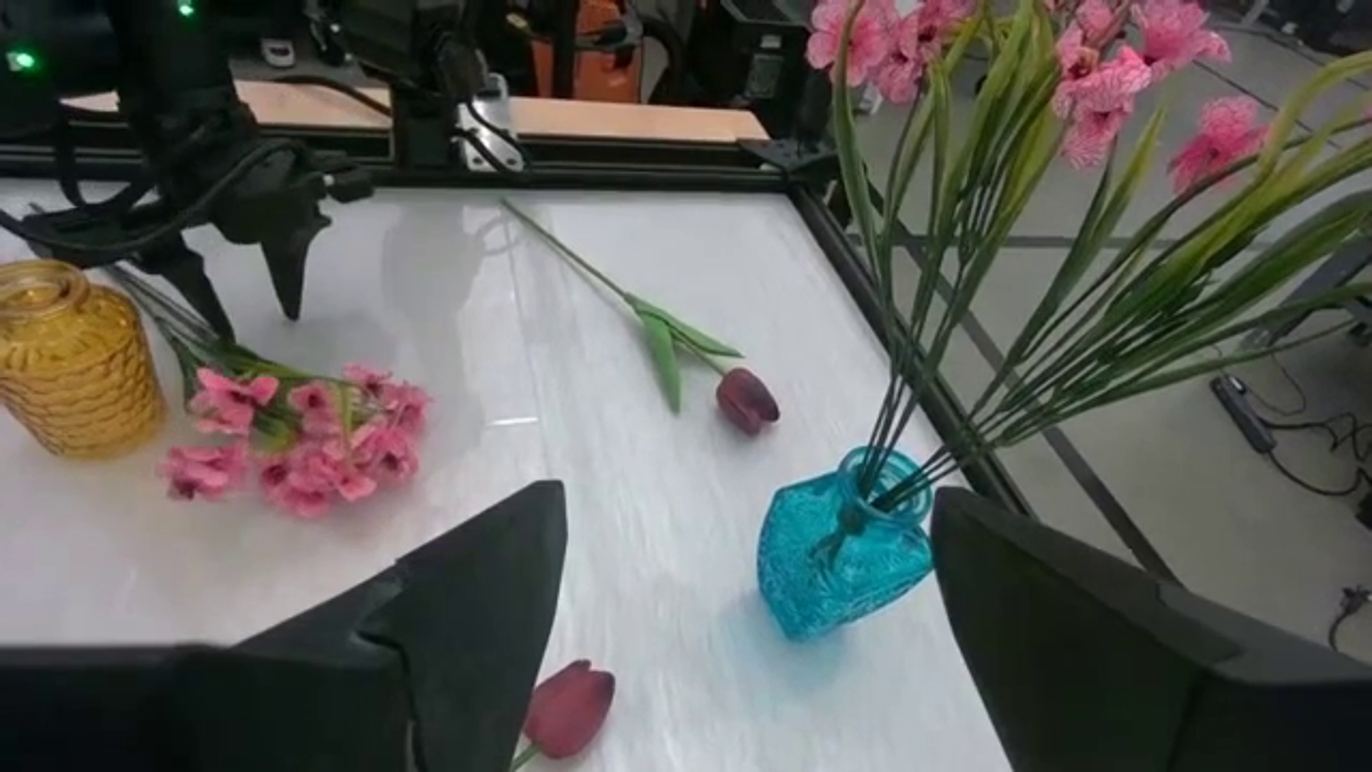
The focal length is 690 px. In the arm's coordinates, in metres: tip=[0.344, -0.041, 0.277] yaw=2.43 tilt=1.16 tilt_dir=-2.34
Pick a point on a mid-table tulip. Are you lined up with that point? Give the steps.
Mid-table tulip: pixel (569, 708)
Where the gripper would land if lowered straight down: below the image
Gap right in the image ≈ -0.032 m
Gap up in the image ≈ 0.061 m
Image right, in the arm's axes = (cos(yaw), sin(yaw)) = (cos(2.43), sin(2.43)) = (-0.757, 0.653)
Image up, in the arm's axes = (-sin(yaw), cos(yaw)) = (-0.653, -0.757)
Move = gap right × image right + gap up × image up = -0.032 × (-0.757, 0.653) + 0.061 × (-0.653, -0.757) = (-0.016, -0.067) m
Target = tip + move = (0.344, -0.041) + (-0.016, -0.067) = (0.328, -0.108) m
Length of the move = √((-0.016)² + (-0.067)²) = 0.069 m
Lined up (within 0.02 m)? 0.069 ≥ 0.02, so no
